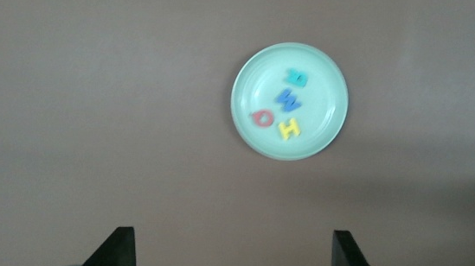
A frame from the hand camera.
I'm wondering whether the mint green plate is less wide than 0.11 meters. Answer yes or no. Answer: no
